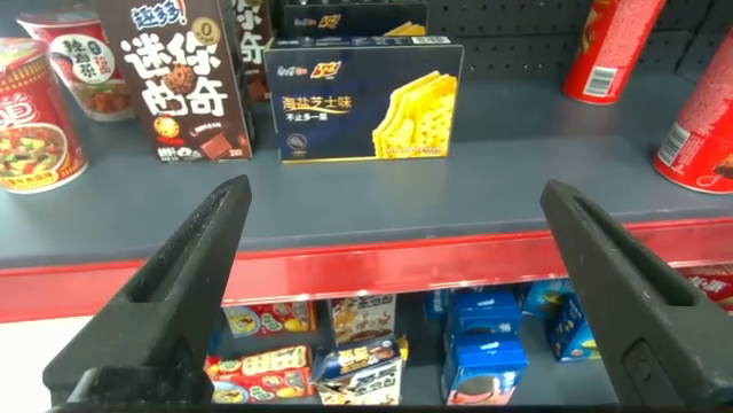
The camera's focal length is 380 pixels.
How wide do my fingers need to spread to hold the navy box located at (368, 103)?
Maybe 9.6 cm.
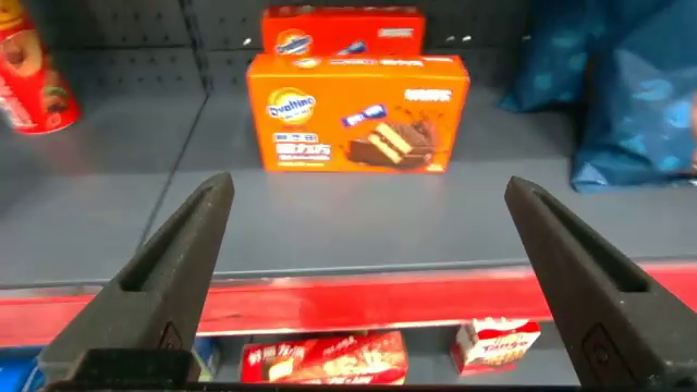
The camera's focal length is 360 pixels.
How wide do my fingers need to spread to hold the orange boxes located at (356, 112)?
Maybe 10.2 cm.
